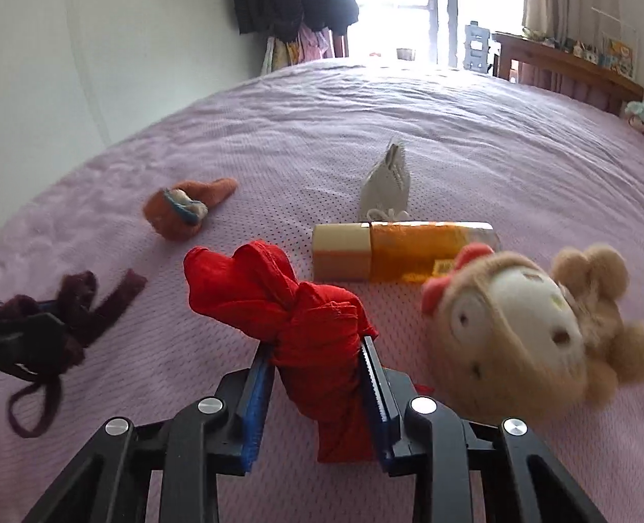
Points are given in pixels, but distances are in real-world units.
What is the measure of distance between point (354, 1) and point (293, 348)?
7.949 feet

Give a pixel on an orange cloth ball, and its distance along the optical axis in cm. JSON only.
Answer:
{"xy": [181, 210], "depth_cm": 20.7}

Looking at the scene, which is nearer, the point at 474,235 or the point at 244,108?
the point at 474,235

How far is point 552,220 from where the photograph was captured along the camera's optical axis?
0.780 feet

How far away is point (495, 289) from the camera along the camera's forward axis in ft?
0.376

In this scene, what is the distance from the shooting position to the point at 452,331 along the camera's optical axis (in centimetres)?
12.2

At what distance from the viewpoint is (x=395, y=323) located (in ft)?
0.552

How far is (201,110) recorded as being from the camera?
589mm

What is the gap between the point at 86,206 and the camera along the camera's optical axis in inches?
12.11

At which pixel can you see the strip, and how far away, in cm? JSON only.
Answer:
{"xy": [84, 304], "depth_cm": 11.5}

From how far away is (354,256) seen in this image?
0.587 feet

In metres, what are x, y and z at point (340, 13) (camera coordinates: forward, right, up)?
(1.647, 0.141, 1.699)

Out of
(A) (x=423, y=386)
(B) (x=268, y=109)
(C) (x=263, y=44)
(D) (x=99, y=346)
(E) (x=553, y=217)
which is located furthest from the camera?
(C) (x=263, y=44)

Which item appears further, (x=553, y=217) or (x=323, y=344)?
(x=553, y=217)

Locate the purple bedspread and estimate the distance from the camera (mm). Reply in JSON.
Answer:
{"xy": [467, 141], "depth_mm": 372}

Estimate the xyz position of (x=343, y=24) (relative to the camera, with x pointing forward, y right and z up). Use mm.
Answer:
(1742, 168, 1669)

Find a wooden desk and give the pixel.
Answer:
(569, 69)

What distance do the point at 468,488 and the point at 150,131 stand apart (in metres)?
0.691

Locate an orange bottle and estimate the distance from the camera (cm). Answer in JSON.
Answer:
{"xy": [406, 250], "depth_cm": 17.9}

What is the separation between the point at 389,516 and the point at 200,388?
0.361 ft

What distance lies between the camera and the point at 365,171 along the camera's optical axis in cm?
29.7

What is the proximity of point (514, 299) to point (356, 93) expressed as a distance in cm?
60.2

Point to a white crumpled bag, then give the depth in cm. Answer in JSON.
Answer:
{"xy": [388, 178], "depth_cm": 22.7}
